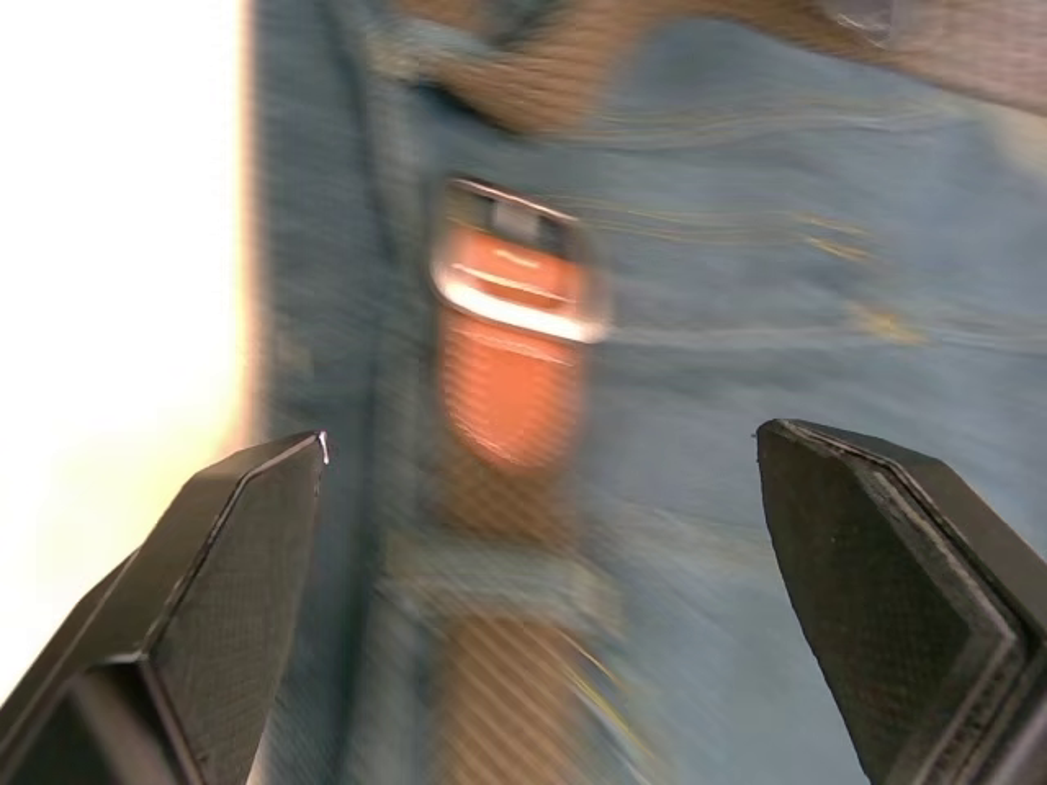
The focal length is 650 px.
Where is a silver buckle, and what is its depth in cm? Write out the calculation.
Position in the image: (579, 319)
Edges: (437, 238), (607, 286)
Apparent size = sqrt((607 - 437)**2 + (286 - 238)**2) = 177 px
Actual size ~ 4.7 cm
Distance from the camera = focal length * actual size / apparent size = 650 * 4.7 / 177 = 17.3 cm
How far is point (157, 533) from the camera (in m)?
0.067
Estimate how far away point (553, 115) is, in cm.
17.7
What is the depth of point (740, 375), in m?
0.185
